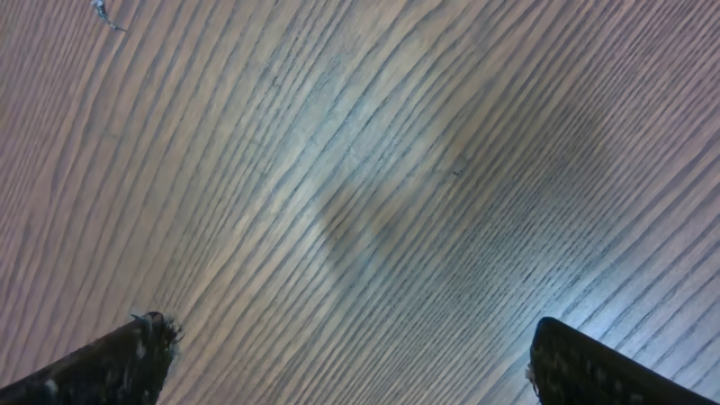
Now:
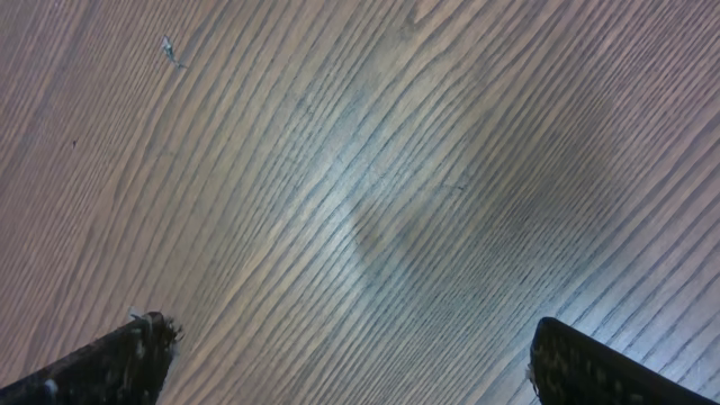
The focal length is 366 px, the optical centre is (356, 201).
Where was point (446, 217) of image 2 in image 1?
[438, 208]
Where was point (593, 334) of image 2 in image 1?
[603, 336]
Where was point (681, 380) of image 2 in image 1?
[697, 384]
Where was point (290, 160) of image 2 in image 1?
[256, 142]
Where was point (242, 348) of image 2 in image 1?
[211, 355]
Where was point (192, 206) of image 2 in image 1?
[144, 198]
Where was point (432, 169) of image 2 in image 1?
[423, 151]
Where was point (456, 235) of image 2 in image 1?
[450, 228]
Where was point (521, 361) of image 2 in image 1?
[522, 366]
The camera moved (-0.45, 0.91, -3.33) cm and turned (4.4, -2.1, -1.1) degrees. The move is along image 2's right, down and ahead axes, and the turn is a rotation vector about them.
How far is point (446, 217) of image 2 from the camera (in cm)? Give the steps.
Match in image 1: (438, 208)
Lens distortion: small
Corrected for the turn = (438, 208) rotated by (-4.4, 2.1, 1.1) degrees = (452, 238)
Disparity in y = 238 - 217 = 21 px
Pixels from centre = 238 - 201 = 37 px
Depth = (focal length * move down - pixels from centre * move ahead) / disparity = (366 * 0.91 - 37 * (-3.33)) / 21 = (333.06 - (-123.21)) / 21 = 456.27 / 21 = 21.7 cm
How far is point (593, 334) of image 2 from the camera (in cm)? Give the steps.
Match in image 1: (603, 336)
Lens distortion: small
Corrected for the turn = (603, 336) rotated by (-4.4, 2.1, 1.1) degrees = (629, 378)
Disparity in y = 378 - 334 = 44 px
Pixels from centre = 378 - 201 = 177 px
Depth = (focal length * move down - pixels from centre * move ahead) / disparity = (366 * 0.91 - 177 * (-3.33)) / 44 = (333.06 - (-589.41)) / 44 = 922.47 / 44 = 21.0 cm
